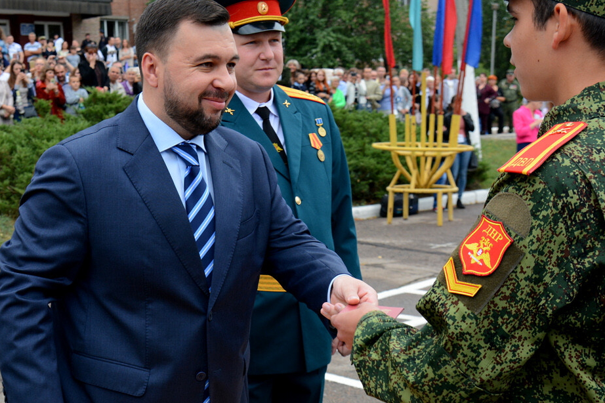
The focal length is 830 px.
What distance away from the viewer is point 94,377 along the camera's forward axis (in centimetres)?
224

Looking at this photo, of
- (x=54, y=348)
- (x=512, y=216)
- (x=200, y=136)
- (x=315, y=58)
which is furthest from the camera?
(x=315, y=58)

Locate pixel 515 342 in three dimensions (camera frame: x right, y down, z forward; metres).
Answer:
(0.41, 0.27, 1.63)

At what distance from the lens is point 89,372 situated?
7.38ft

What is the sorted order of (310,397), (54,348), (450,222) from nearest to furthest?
(54,348) → (310,397) → (450,222)

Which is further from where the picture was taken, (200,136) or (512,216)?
(200,136)

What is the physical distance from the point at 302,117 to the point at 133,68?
15.8 m

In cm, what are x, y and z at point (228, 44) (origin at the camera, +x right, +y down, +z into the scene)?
(-22, -47, 248)

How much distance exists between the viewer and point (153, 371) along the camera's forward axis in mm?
2246

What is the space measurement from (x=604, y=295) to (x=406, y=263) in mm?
8026

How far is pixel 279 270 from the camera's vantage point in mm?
2745

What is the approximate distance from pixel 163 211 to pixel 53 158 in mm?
343

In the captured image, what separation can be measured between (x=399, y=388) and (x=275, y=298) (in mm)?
1434

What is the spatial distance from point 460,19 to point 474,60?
654 centimetres

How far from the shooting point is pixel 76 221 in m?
2.25

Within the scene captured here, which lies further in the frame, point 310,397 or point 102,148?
point 310,397

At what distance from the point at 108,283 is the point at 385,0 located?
390 inches

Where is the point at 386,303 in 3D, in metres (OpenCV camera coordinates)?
(0.77, 0.95, 7.70)

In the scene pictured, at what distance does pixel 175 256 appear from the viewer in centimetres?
231

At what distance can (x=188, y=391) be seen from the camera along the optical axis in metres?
2.30

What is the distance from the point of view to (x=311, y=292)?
8.86ft

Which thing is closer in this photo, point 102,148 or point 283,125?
point 102,148

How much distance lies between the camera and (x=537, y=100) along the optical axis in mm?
1803
